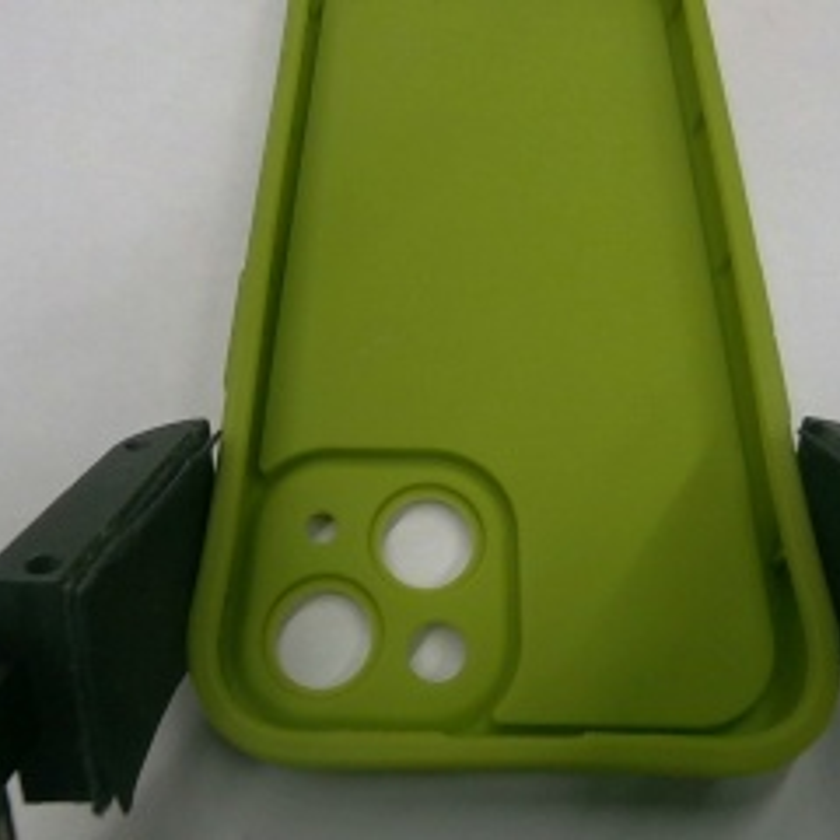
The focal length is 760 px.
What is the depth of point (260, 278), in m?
0.102
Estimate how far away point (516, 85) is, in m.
0.137
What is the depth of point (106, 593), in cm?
6.6
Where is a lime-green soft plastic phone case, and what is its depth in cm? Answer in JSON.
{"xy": [505, 369], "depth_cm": 10.0}
